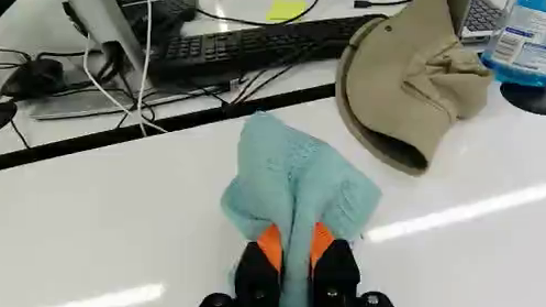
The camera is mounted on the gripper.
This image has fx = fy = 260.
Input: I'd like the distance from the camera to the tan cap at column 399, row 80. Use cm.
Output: 37.8 cm, roughly.
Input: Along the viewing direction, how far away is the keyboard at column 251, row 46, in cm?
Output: That's 42.9 cm.
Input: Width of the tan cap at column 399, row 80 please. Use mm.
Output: I'd say 214 mm.
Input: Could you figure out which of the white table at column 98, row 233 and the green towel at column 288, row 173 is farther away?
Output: The white table.
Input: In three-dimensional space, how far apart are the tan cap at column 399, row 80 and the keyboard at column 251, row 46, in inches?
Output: Looks like 9.5 in.
